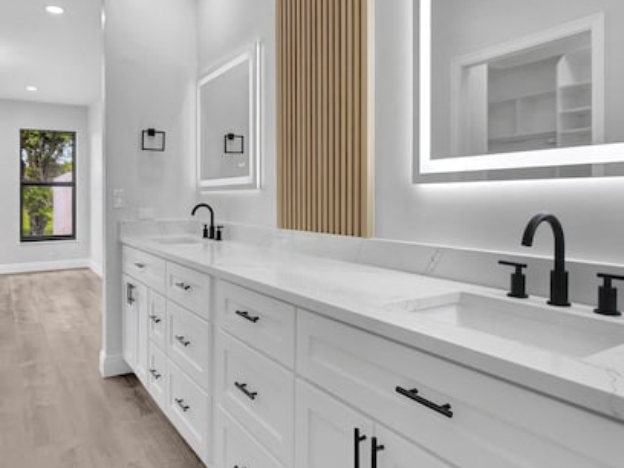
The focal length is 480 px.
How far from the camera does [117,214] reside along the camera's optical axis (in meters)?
3.02

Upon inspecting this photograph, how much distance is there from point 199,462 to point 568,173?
1817mm

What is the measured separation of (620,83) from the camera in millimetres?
1211

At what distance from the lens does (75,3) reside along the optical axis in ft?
11.9

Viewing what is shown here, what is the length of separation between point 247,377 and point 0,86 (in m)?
6.39

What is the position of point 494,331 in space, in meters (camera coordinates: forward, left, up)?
(1.33, -0.47, -0.25)

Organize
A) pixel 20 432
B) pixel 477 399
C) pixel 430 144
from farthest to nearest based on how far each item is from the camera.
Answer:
pixel 20 432
pixel 430 144
pixel 477 399

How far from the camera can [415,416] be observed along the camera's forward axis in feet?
3.18

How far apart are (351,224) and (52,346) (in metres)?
2.90

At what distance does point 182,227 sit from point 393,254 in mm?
1870

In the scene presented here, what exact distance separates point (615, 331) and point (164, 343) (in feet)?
5.98

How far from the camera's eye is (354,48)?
1.93 meters

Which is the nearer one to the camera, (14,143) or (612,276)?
(612,276)

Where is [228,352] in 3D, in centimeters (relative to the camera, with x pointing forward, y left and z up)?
(167, 30, -42)

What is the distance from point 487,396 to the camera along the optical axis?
835mm

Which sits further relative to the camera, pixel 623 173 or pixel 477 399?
pixel 623 173

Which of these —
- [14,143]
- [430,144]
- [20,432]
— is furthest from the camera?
[14,143]

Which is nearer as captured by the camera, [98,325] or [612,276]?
[612,276]

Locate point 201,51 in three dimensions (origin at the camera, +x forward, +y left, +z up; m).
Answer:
(3.26, 0.79, 1.30)

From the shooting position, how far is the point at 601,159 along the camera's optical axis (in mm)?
1259

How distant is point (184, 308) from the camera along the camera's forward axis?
6.62 ft

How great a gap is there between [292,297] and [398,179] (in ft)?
2.42

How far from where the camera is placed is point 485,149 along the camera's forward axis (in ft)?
5.00
